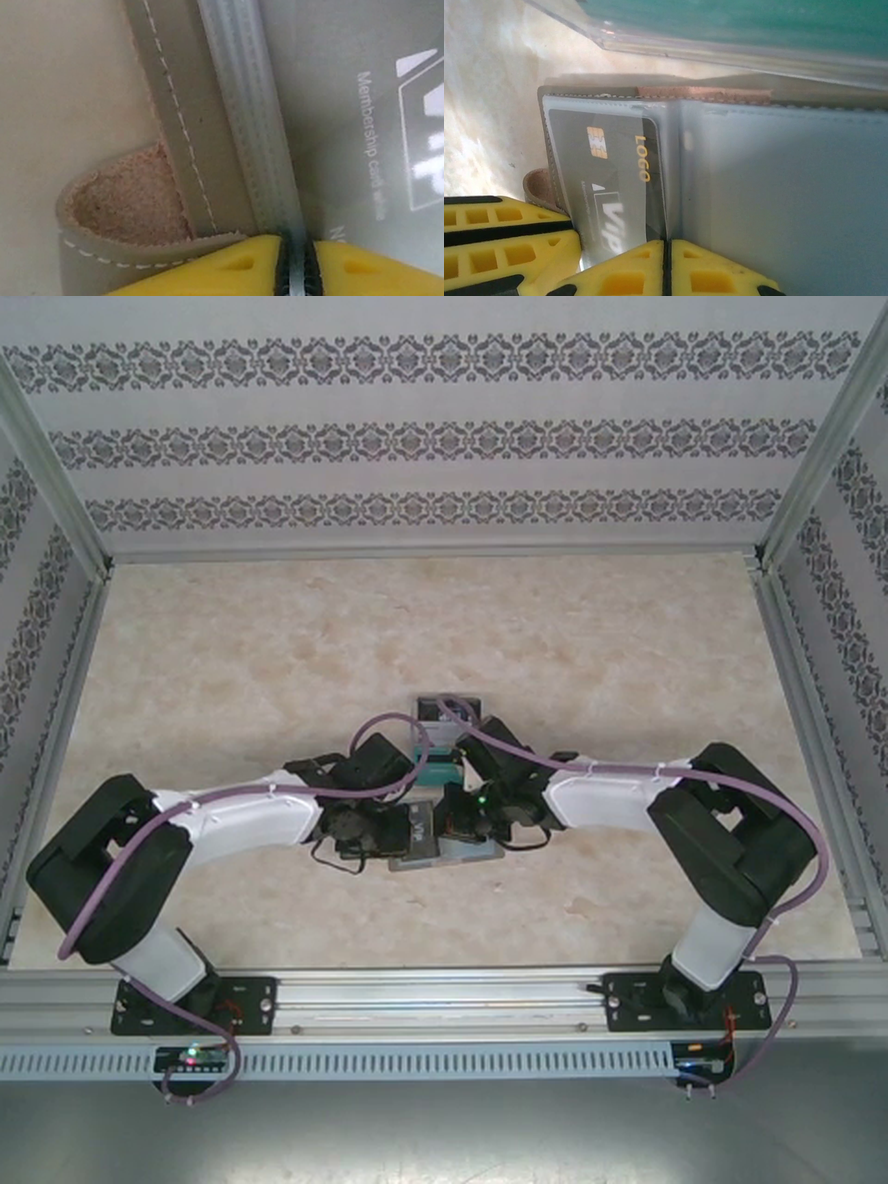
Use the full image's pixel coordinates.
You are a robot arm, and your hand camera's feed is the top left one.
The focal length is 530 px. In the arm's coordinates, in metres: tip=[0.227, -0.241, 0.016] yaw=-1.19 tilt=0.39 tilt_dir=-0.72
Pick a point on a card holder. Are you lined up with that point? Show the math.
Card holder: pixel (151, 52)
Where the gripper would land: (300, 262)
Gap right in the image: about -0.022 m
Gap up in the image: about 0.039 m
Image right, in the arm's axes = (cos(yaw), sin(yaw)) = (cos(-1.19), sin(-1.19)) = (0.372, -0.928)
Image up, in the arm's axes = (-sin(yaw), cos(yaw)) = (0.928, 0.372)
Move = gap right * image right + gap up * image up = -0.022 * (0.372, -0.928) + 0.039 * (0.928, 0.372) = (0.028, 0.035) m
Target = tip + move = (0.227, -0.241) + (0.028, 0.035) = (0.255, -0.206) m
Distance to move = sqrt(0.028^2 + 0.035^2) = 0.045 m
Lined up (within 0.02 m)? 0.045 >= 0.02, so no
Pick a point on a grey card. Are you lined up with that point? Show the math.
Grey card: pixel (413, 81)
Where the gripper would land: (300, 262)
Gap right in the image: about 0.021 m
Gap up in the image: about 0.033 m
Image right, in the arm's axes = (cos(yaw), sin(yaw)) = (cos(-1.19), sin(-1.19)) = (0.372, -0.928)
Image up, in the arm's axes = (-sin(yaw), cos(yaw)) = (0.928, 0.372)
Move = gap right * image right + gap up * image up = 0.021 * (0.372, -0.928) + 0.033 * (0.928, 0.372) = (0.038, -0.007) m
Target = tip + move = (0.227, -0.241) + (0.038, -0.007) = (0.265, -0.248) m
Distance to move = sqrt(0.038^2 + (-0.007)^2) = 0.039 m
Lined up (within 0.02 m)? 0.039 >= 0.02, so no
